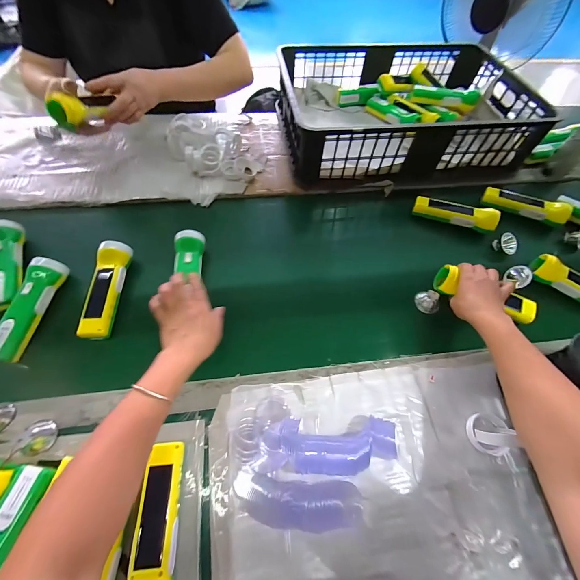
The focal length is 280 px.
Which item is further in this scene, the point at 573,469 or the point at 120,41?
the point at 120,41

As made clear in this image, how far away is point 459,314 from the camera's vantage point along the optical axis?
0.436 metres

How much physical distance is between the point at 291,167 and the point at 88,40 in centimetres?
58.4

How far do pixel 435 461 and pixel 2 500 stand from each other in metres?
0.535

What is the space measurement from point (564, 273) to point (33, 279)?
0.941 meters

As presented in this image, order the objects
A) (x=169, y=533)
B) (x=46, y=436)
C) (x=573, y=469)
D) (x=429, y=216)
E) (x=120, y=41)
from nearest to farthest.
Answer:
(x=573, y=469), (x=169, y=533), (x=46, y=436), (x=429, y=216), (x=120, y=41)

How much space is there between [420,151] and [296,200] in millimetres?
298

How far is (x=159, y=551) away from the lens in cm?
30.0

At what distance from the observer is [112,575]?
0.298m

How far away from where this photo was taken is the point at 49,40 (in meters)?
0.695

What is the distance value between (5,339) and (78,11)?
2.495ft

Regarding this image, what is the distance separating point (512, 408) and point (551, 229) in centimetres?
51.8

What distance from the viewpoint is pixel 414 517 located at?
0.349 meters

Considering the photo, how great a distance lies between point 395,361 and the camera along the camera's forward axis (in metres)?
0.449

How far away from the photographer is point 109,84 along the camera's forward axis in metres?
0.572

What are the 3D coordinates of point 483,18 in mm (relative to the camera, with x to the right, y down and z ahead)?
(687, -965, 982)

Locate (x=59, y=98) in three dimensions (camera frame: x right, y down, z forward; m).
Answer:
(-0.416, -0.346, 0.500)

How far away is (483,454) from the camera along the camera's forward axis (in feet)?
1.256

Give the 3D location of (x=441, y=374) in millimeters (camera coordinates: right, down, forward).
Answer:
(242, 135, 441)

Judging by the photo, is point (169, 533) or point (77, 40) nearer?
point (169, 533)

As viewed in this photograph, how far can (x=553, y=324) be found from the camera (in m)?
0.597

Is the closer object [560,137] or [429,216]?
[429,216]

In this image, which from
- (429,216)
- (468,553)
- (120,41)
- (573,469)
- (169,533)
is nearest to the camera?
(573,469)
